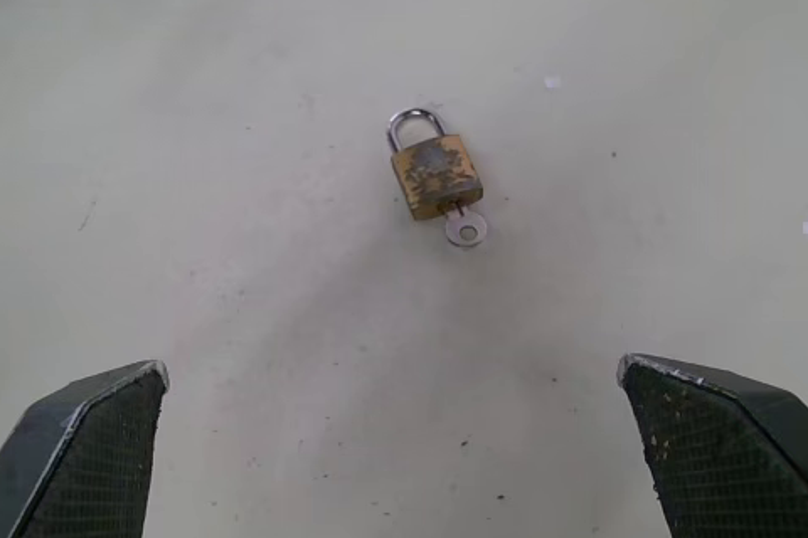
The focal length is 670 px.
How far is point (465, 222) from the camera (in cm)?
19.9
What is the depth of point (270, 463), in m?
0.177
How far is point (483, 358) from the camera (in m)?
0.179
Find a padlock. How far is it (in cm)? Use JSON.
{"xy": [436, 174], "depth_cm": 20.1}
